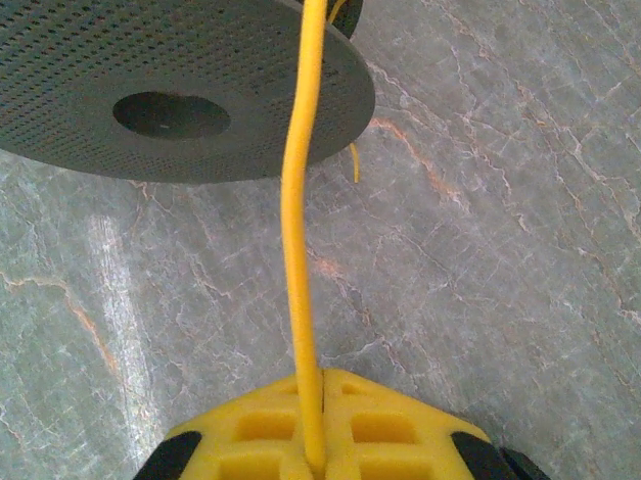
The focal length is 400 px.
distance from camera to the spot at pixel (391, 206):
28.6 centimeters
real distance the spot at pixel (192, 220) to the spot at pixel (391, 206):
14.6 centimeters
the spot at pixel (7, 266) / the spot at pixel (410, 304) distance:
30.1 centimeters
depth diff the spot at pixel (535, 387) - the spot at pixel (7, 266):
-4.0 centimeters
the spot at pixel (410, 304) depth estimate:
27.6 centimeters
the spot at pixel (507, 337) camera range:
26.8 centimeters
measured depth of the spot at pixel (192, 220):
29.6 centimeters
